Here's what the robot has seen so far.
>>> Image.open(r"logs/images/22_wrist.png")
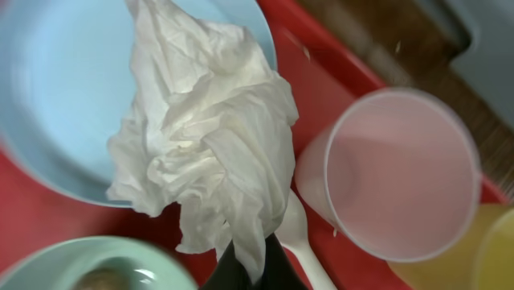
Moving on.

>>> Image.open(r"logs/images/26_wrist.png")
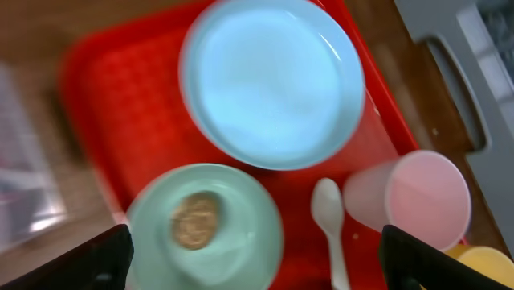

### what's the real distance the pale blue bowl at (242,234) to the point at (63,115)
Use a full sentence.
The vector from the pale blue bowl at (242,234) to the point at (63,115) has a length of 198 mm.

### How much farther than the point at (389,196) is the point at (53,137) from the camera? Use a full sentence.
With the point at (389,196) set to zero depth, the point at (53,137) sits at 39 mm.

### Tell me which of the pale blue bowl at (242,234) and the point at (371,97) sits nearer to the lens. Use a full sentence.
From the camera's viewpoint, the closer of the pale blue bowl at (242,234) and the point at (371,97) is the pale blue bowl at (242,234).

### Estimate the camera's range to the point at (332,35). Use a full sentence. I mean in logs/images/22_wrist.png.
The point at (332,35) sits 198 mm from the camera.

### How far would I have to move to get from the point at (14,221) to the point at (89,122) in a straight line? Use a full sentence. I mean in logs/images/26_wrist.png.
In the real scene, the point at (14,221) and the point at (89,122) are separated by 99 mm, point to point.

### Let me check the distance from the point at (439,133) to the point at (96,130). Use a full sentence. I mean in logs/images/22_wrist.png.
From the point at (439,133) to the point at (96,130) it is 208 mm.

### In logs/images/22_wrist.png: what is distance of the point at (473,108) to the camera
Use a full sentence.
Judging by eye, the point at (473,108) is 227 mm from the camera.

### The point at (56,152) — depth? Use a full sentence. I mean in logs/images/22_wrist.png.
The distance from the camera to the point at (56,152) comes out to 173 mm.

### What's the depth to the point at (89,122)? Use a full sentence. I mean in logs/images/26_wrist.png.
The estimated depth of the point at (89,122) from the camera is 233 mm.

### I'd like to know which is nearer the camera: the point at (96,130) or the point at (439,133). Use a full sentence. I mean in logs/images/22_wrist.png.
Of the point at (96,130) and the point at (439,133), the lower depth value goes to the point at (439,133).

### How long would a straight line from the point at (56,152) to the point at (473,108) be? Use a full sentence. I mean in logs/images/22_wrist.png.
distance from the point at (56,152) to the point at (473,108) is roughly 331 mm

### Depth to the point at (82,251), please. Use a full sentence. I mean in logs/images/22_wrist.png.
The depth of the point at (82,251) is 162 mm.

